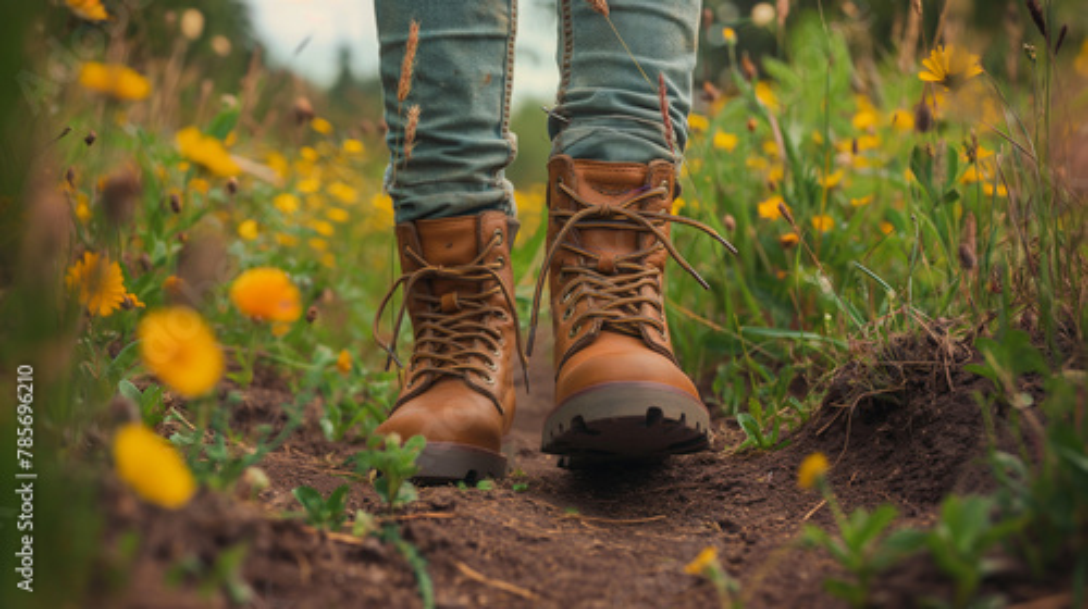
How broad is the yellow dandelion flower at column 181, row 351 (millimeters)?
Around 44 mm

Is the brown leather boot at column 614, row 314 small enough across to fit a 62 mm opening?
No

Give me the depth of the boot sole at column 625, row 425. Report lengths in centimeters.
Around 75.8 cm

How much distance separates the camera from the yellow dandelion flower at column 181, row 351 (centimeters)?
Around 53.3 cm

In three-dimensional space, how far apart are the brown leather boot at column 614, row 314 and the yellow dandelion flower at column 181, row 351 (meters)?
Around 0.366 m

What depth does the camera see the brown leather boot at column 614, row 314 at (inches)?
Around 32.7 in

